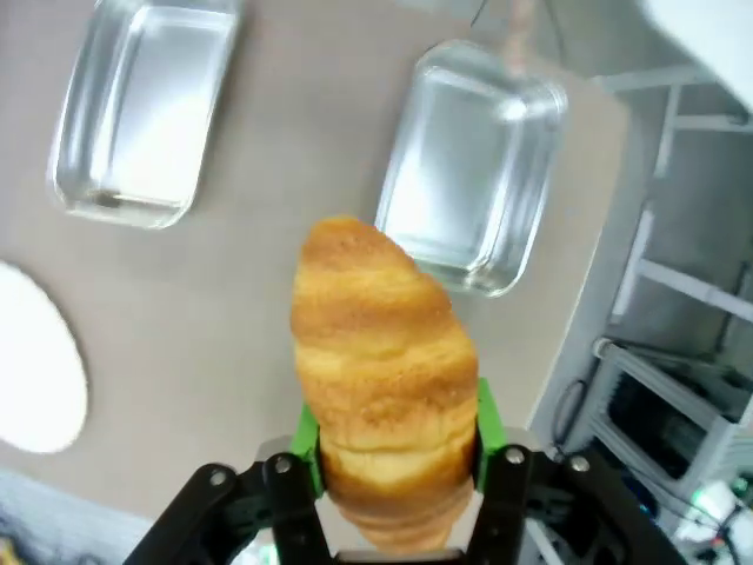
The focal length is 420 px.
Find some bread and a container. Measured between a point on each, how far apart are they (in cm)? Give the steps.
Bread: pixel (385, 356), depth ≈ 10.9 cm
Container: pixel (464, 191), depth ≈ 36.6 cm
Gap across the image ≈ 13.0 cm
Depth gap = 36.6 − 10.9 = 25.7 cm
Total distance = √(gap across the image² + depth gap²) = √(13.0² + 25.7²) = 28.8 cm
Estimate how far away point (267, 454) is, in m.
0.11
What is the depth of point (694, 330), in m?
1.51
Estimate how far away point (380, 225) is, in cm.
35.6
